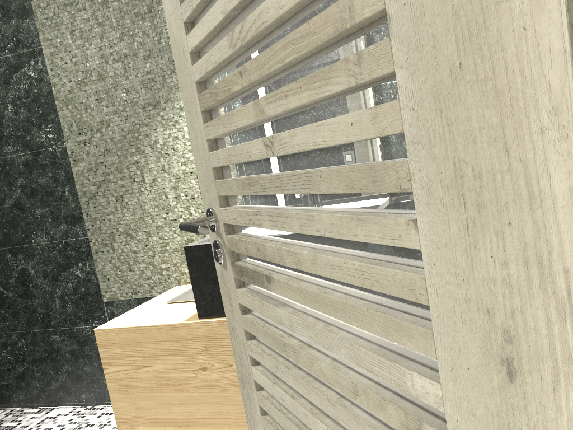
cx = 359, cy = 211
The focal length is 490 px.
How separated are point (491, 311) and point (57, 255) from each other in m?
3.20

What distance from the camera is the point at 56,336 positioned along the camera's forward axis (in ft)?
10.1

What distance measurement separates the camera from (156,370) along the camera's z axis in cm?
216

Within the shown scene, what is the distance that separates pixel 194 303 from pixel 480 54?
2235mm

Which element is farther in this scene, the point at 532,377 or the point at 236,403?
the point at 236,403

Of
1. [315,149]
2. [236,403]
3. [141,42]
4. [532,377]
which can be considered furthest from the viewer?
[141,42]

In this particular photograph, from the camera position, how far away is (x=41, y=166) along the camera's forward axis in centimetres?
291

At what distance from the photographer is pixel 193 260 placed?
2.06 metres

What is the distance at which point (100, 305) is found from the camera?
2973 millimetres

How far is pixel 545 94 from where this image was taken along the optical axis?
38 centimetres

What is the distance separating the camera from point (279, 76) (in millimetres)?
797

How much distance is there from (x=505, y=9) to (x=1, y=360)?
3.94 metres

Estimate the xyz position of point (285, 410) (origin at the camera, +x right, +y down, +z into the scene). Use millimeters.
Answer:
(-167, 444, 1089)

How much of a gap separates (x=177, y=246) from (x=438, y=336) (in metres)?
2.49

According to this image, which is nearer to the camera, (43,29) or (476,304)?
(476,304)

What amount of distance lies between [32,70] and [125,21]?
2.24ft

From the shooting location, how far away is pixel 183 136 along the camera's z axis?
105 inches

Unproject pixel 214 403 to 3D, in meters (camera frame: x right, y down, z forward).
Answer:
(-0.63, 0.84, 2.12)

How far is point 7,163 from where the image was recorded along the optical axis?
296 cm

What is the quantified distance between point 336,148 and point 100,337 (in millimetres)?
2004

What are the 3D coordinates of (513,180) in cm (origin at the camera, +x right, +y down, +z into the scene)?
(13, -3, 42)

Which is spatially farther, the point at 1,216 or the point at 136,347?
the point at 1,216

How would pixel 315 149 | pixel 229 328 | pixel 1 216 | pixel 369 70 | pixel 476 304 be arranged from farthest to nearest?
pixel 1 216
pixel 229 328
pixel 315 149
pixel 369 70
pixel 476 304
